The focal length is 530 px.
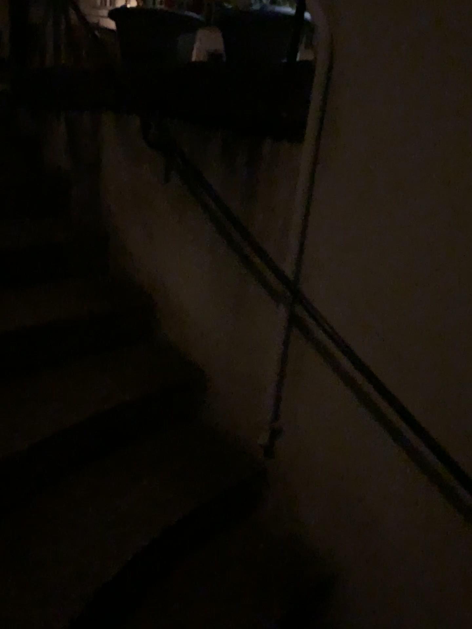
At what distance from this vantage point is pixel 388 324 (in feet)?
4.24

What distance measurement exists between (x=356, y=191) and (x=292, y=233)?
0.75 ft

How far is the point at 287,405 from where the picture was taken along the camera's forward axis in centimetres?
159

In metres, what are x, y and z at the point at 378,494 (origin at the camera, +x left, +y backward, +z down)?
(-0.38, -1.39, 0.49)

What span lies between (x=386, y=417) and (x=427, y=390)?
14cm

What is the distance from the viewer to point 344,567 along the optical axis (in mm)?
1522

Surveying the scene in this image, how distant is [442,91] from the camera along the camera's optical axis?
3.63 ft

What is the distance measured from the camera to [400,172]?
1.20 meters

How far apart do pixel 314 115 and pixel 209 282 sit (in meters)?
0.66

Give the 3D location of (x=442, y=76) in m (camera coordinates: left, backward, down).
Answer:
(-0.43, -1.10, -0.48)

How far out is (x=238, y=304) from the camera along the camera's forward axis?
5.53ft

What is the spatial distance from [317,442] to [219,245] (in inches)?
26.8

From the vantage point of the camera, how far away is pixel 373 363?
1347mm

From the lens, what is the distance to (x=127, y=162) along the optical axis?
6.57 ft

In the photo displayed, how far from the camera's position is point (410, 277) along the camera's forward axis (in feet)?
4.02

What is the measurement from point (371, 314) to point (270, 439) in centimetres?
58

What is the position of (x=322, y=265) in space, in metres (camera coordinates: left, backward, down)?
(-0.23, -1.41, -0.11)
